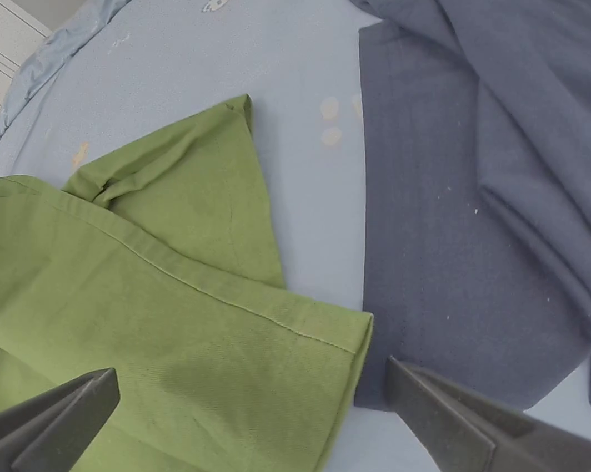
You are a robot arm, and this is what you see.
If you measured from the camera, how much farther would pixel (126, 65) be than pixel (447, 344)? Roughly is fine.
Just about 20 cm.
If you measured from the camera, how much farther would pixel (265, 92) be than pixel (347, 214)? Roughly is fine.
Just about 4 cm.
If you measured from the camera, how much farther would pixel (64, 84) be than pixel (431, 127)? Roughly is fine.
Just about 31 cm.
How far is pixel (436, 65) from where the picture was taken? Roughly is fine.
Pixel (436, 65) sits about 12 cm away.
